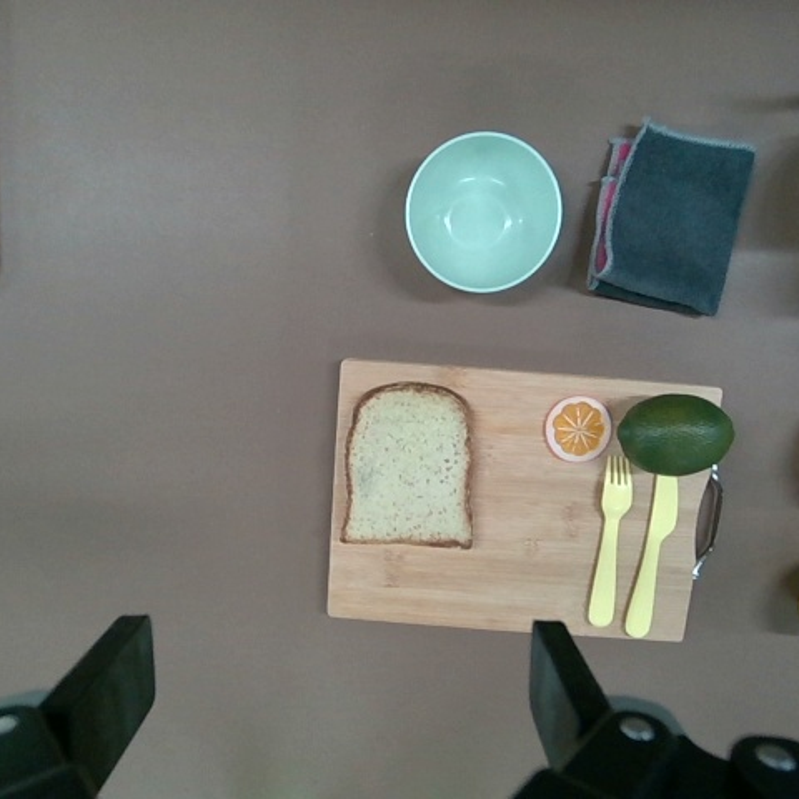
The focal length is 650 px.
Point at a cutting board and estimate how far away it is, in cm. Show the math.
Pixel: (525, 570)
Opposite edges: (512, 629), (531, 374)
Span in the image = √((531 - 512)² + (629 - 374)²) = 256 px
Real span ≈ 23.6 cm
Depth = focal length × real span / span in the image = 650 × 23.6 / 256 = 59.9 cm
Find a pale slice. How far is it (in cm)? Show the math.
Pixel: (410, 433)
Opposite edges: (406, 543), (415, 384)
Span in the image = √((415 - 406)² + (543 - 384)²) = 159 px
Real span ≈ 14.4 cm
Depth = focal length × real span / span in the image = 650 × 14.4 / 159 = 58.9 cm
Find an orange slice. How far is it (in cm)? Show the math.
Pixel: (576, 423)
Opposite edges: (545, 429), (611, 429)
Span in the image = 611 - 545 = 66 px
Real span ≈ 5.7 cm
Depth = focal length × real span / span in the image = 650 × 5.7 / 66 = 56.1 cm
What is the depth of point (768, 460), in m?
0.568
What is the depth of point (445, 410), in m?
0.543
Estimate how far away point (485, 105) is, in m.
0.531
